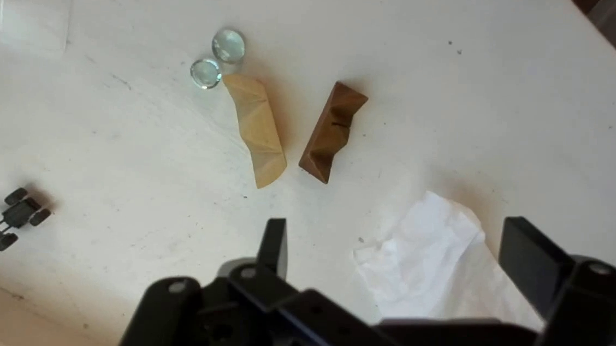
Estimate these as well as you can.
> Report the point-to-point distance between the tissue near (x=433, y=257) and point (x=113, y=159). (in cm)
Approx. 23 cm
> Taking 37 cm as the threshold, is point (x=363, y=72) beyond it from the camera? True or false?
False
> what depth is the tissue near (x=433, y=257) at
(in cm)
Approx. 28 cm
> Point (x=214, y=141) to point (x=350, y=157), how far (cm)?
Approx. 10 cm
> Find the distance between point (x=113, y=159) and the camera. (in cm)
Approx. 28 cm
